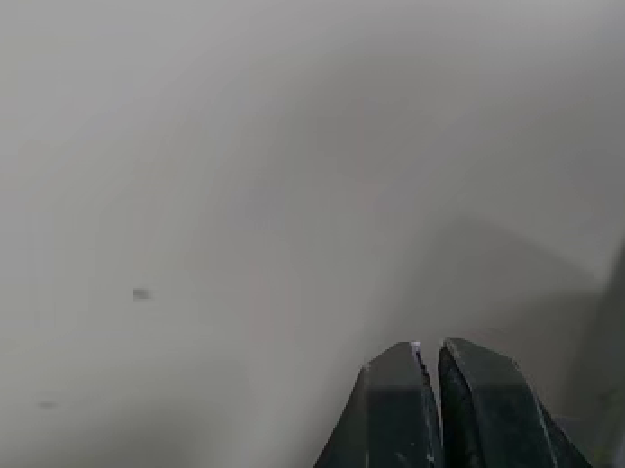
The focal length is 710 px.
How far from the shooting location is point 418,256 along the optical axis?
0.489 ft

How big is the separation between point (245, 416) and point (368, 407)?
47 mm

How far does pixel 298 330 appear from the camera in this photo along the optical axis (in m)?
0.129

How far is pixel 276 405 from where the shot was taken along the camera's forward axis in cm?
12.0

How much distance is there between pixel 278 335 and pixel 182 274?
0.020m

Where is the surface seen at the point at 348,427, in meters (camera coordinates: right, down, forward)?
(0.004, 0.020, 0.073)

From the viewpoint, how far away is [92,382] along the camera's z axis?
11.2 centimetres

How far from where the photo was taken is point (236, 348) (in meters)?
0.123

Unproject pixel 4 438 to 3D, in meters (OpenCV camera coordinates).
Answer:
(-0.045, 0.030, 0.104)

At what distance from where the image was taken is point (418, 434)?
2.76 inches

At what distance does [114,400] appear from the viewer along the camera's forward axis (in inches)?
4.39

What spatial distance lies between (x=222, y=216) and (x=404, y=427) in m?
0.076

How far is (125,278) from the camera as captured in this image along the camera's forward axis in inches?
4.91

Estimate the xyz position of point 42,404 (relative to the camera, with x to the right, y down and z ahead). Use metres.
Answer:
(-0.041, 0.026, 0.108)

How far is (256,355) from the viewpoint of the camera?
0.124 metres
